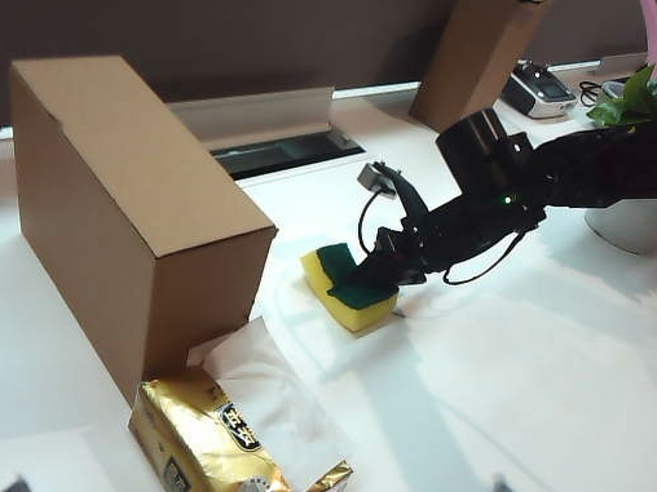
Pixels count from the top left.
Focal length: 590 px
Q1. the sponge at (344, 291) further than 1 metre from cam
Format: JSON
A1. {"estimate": false}

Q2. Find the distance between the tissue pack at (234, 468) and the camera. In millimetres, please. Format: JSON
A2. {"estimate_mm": 377}

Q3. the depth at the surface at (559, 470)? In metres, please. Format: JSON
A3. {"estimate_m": 0.544}

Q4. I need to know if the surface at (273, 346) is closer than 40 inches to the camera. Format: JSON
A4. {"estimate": true}

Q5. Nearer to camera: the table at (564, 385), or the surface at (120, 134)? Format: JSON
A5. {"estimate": "surface at (120, 134)"}

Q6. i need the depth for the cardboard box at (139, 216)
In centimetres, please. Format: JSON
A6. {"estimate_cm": 36.4}

